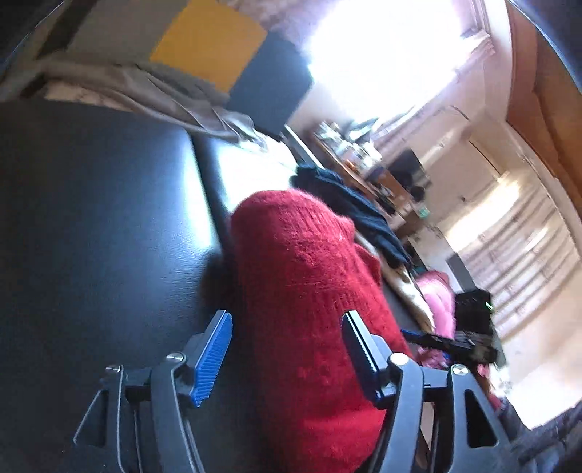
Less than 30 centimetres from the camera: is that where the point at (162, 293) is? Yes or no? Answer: Yes.
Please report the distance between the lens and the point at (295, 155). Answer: Around 101.5 centimetres.
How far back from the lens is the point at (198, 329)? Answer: Around 17.2 centimetres.
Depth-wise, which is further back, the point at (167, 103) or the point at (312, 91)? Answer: The point at (312, 91).
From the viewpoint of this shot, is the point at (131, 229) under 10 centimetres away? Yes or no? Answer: No.
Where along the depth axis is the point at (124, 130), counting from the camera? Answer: Around 24.2 centimetres.
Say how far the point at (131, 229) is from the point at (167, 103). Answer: Around 56.7 centimetres.
